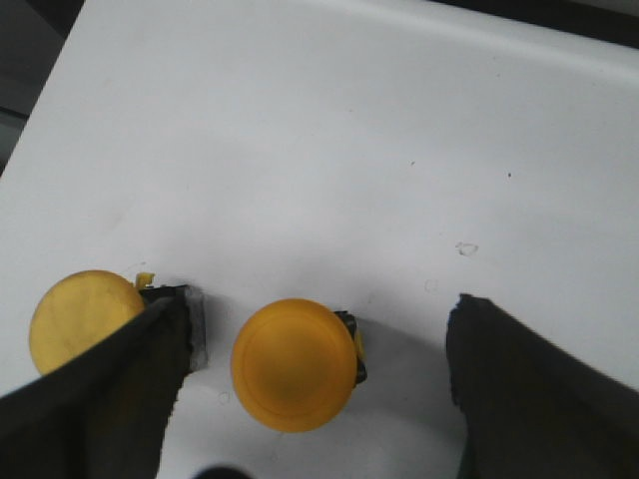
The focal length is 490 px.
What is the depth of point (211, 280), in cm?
23.1
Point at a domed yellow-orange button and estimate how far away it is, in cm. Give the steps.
Position in the image: (294, 363)
Endpoints: (294, 299), (294, 431)
Span in pixels = 431 - 299 = 132 px
Physical span: about 3.8 cm
Depth = focal length * physical span / span in pixels = 490 * 3.8 / 132 = 14.1 cm
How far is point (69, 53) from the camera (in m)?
0.27
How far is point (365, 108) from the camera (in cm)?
24.4
